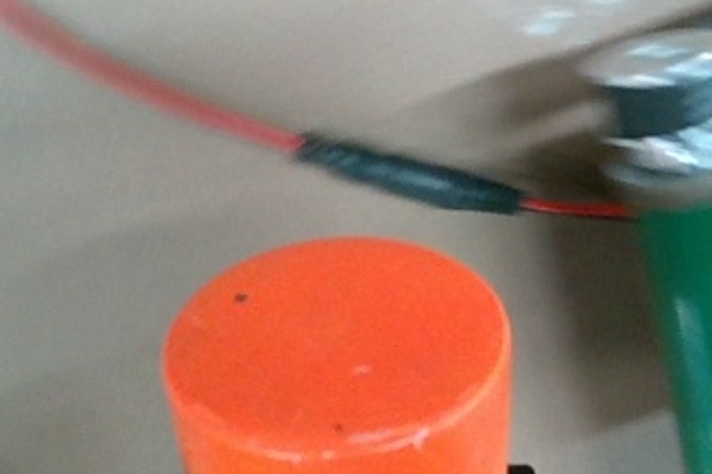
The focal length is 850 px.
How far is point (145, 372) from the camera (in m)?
0.230
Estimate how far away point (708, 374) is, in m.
0.178
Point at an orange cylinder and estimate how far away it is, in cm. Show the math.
Pixel: (339, 368)
Edges: (186, 471), (505, 471)
Apparent size = 505 - 186 = 319 px
Actual size ≈ 4.4 cm
Distance = focal length · actual size / apparent size = 850 · 4.4 / 319 = 11.7 cm
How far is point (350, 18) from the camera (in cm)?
20.8
